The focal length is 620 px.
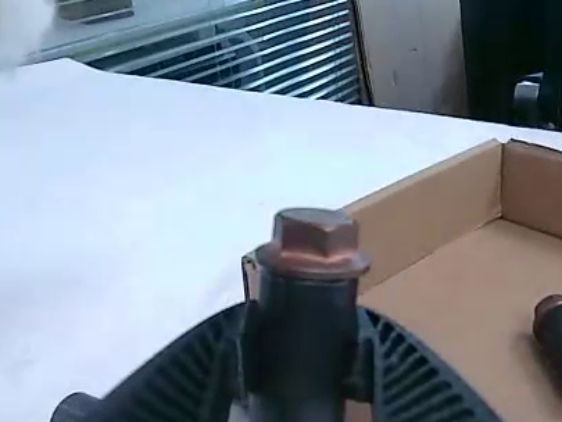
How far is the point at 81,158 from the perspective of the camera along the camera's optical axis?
17.45 inches

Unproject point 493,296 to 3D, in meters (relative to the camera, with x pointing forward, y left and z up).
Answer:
(0.254, -0.088, -0.035)

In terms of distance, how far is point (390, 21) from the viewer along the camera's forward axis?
3.706 ft

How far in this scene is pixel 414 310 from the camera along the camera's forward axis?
25.0cm

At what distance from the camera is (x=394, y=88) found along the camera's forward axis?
1169mm

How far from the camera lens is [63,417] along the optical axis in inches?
7.82

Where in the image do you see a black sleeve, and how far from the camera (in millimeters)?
(297, 404), 117 millimeters

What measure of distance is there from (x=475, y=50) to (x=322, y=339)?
4.902 ft

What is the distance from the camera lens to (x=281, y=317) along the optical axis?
0.114m

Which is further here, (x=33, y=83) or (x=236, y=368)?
(x=33, y=83)

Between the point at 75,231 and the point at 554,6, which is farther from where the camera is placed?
the point at 554,6

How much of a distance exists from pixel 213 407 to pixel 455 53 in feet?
4.572

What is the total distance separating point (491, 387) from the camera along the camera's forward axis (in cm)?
20.9

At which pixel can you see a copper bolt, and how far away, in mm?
(311, 250), 113 mm

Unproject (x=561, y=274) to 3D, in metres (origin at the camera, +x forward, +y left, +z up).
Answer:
(0.263, -0.121, -0.027)

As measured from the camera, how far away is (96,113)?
0.536 m

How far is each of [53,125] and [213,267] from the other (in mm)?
277

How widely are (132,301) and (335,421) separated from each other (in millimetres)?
178

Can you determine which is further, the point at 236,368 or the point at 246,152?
the point at 246,152
